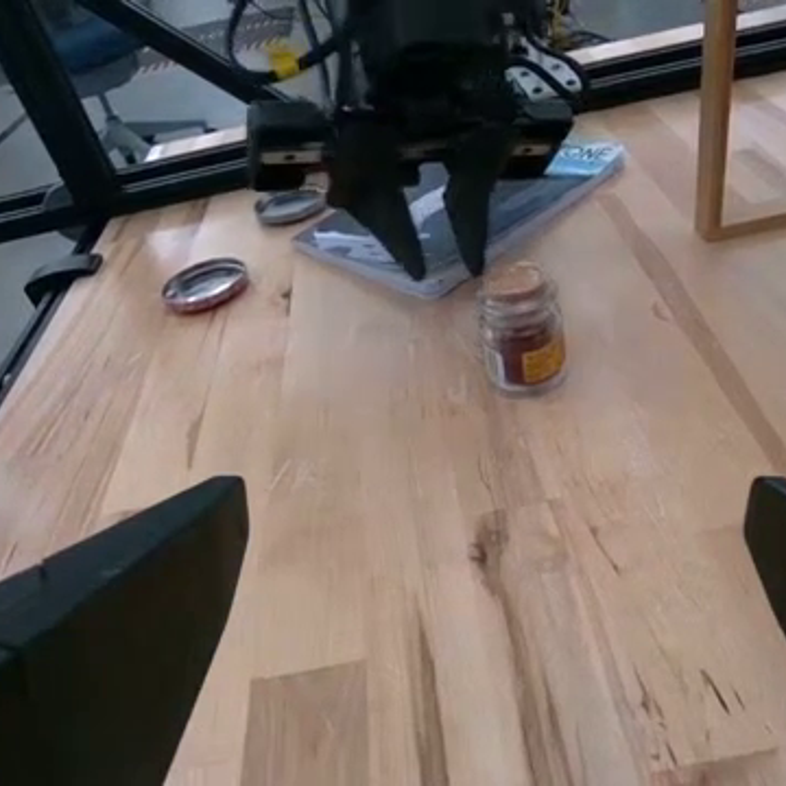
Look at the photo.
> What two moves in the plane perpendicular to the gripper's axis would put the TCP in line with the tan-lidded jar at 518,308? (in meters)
The in-plane displacement from the gripper axis to the tan-lidded jar at 518,308 amounts to 0.026 meters to the right and 0.025 meters down.
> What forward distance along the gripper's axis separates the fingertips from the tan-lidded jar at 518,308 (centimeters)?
Around 22.8 centimeters forward.
